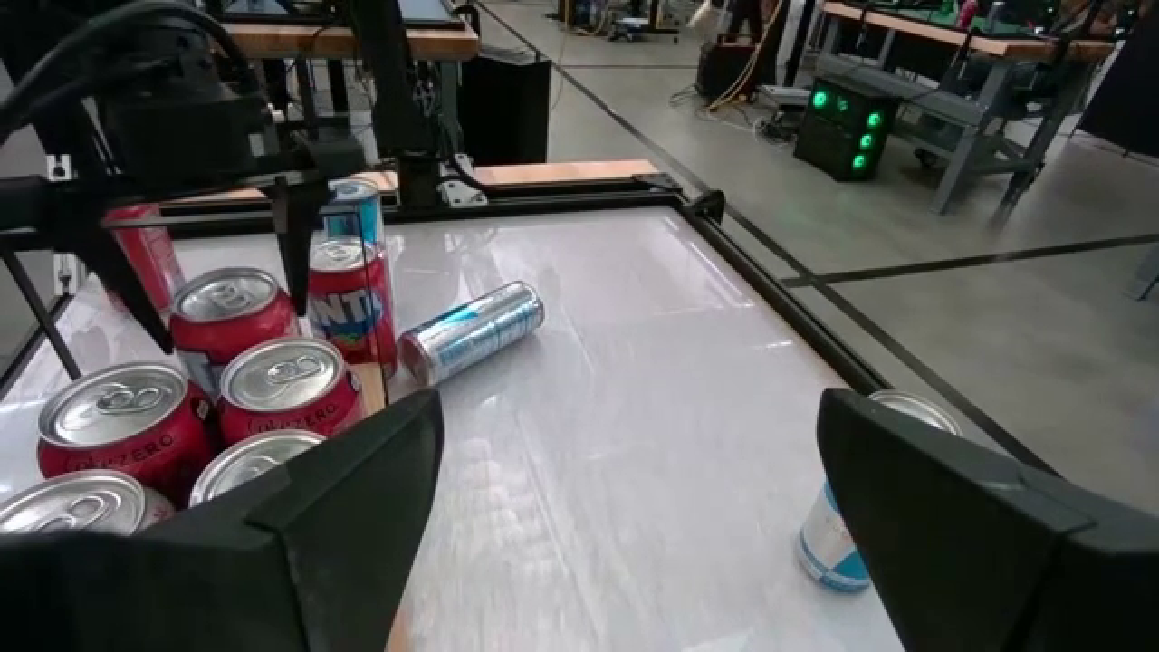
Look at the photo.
What distance is the slim blue-and-silver can at (826,553) from the camera at? Reply in plain English.
Answer:
37.8 cm or so.
Depth check: which is nearer the camera, the red can at (127,424) or the blue can at (355,209)? Reply in plain English.
Answer:
The red can is the nearer one.
For a two-finger grasp, how wide is the silver-topped can at (480,326)? Reply in plain English.
Answer:
I'd put it at 5.1 cm.
I want to know how far the silver-topped can at (480,326) is from the camera. Reply in plain English.
Answer:
That's 52.1 cm.
Estimate the physical length of the silver-topped can at (480,326) from the picture. Reply in plain English.
Answer:
Around 13.8 cm long.
